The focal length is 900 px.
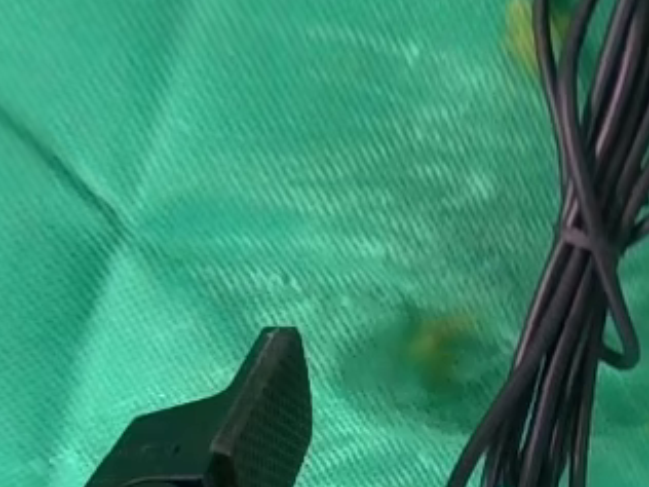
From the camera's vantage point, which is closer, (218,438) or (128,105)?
(218,438)

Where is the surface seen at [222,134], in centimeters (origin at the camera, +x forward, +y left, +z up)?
(16.4, 1.6, 1.9)

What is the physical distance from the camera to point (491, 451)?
0.170m

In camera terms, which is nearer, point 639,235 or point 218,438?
point 218,438

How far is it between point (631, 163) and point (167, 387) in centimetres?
9.5

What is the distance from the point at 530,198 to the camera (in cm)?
16.9

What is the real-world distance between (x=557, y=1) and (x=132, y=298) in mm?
93

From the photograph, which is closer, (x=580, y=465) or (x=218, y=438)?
(x=218, y=438)

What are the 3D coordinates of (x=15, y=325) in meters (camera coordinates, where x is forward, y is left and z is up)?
(0.171, 0.052, -0.015)

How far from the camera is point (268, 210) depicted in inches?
6.61

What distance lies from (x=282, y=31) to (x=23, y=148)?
0.153 feet

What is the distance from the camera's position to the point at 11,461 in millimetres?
177

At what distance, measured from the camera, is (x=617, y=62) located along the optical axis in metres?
0.150

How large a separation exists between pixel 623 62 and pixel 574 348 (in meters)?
0.053

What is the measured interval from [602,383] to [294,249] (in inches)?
2.71

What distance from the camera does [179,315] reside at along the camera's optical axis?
17.2 cm

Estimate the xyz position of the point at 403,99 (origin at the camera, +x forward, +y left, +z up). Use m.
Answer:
(0.164, -0.015, 0.026)

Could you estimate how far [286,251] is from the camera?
0.557 feet

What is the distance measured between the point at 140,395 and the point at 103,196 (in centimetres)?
3.7

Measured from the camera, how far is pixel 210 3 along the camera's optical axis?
15.9cm

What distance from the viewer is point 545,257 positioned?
172 mm
